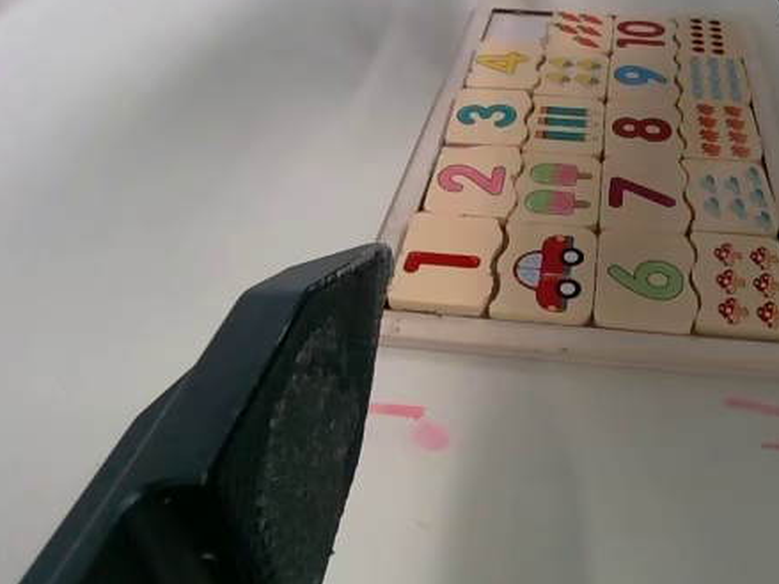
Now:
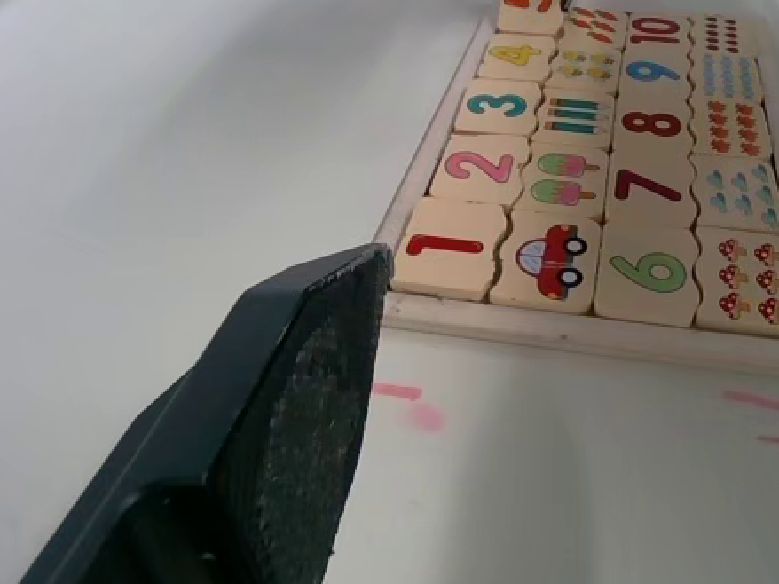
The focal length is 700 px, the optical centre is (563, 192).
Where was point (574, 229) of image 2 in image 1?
[569, 240]
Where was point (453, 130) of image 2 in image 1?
[444, 142]
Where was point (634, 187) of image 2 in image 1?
[627, 194]
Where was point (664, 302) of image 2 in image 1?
[663, 310]
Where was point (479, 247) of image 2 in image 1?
[477, 262]
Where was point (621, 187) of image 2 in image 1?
[615, 194]
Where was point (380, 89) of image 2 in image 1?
[369, 102]
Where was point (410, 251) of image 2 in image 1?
[408, 268]
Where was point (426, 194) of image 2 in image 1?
[420, 209]
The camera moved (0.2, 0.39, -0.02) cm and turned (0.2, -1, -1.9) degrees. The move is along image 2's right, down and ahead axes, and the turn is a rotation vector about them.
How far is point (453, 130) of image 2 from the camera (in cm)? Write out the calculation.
In image 1: (444, 142)
Lens distortion: small
Corrected for the turn = (444, 142) rotated by (-0.2, 1, 1.9) degrees = (458, 141)
Shift in y = 141 - 130 = 11 px
Pixels from centre = 141 - 192 = -51 px
Depth = (focal length × move down - pixels from centre × move ahead) / shift = (700 × 0.39 - (-51) × (-0.02)) / 11 = (273 - 1.02) / 11 = 271.98 / 11 = 24.7 cm
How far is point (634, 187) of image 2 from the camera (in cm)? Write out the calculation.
In image 1: (627, 194)
Lens distortion: small
Corrected for the turn = (627, 194) rotated by (-0.2, 1, 1.9) degrees = (639, 199)
Shift in y = 199 - 187 = 12 px
Pixels from centre = 199 - 192 = 7 px
Depth = (focal length × move down - pixels from centre × move ahead) / shift = (700 × 0.39 - 7 × (-0.02)) / 12 = (273 - (-0.14)) / 12 = 273.14 / 12 = 22.8 cm
